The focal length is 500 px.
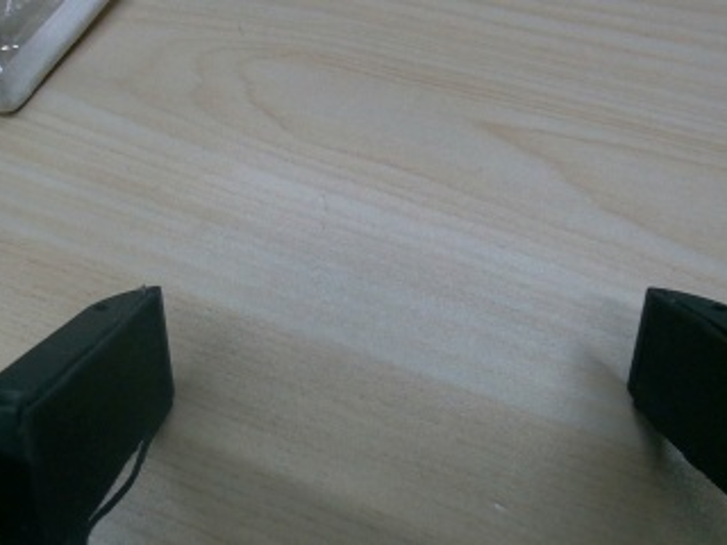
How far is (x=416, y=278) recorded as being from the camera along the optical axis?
11.2 centimetres

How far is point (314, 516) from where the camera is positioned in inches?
3.50

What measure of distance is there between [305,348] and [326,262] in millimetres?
21

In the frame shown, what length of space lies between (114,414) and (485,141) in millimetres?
106

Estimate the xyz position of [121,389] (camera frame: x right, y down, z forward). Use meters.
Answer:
(-0.033, 0.016, 0.067)

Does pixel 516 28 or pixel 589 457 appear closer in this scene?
pixel 589 457

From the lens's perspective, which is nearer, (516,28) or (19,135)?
(19,135)

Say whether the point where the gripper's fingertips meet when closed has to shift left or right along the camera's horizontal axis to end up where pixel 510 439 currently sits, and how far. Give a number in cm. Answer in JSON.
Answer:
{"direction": "right", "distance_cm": 2.1}

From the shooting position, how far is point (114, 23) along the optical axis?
0.150 m

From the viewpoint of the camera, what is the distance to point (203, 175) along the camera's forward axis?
0.405ft

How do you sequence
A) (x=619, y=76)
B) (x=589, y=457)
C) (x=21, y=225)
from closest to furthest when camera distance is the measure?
(x=589, y=457) → (x=21, y=225) → (x=619, y=76)

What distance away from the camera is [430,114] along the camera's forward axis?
134 millimetres

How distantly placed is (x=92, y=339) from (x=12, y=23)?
0.453ft

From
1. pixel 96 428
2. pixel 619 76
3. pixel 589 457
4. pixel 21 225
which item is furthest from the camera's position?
pixel 619 76

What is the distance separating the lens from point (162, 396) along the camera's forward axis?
8.0cm

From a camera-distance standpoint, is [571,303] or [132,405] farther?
[571,303]

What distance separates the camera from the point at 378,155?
0.419 feet

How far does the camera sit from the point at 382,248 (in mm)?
115

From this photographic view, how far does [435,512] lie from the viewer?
90mm

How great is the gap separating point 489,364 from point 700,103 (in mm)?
101

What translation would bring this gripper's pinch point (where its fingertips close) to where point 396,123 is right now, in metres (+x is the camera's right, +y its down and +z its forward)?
(0.002, -0.046, 0.020)

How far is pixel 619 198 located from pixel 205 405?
10.8cm

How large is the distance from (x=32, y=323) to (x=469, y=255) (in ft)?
0.319

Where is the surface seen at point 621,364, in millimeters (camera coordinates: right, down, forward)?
(54, 19, 103)

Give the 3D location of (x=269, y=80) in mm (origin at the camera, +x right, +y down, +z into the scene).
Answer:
(-27, -55, 140)

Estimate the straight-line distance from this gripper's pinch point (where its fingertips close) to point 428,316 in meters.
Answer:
0.009

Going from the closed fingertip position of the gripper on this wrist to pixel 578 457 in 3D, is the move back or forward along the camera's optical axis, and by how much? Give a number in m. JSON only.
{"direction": "back", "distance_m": 0.018}
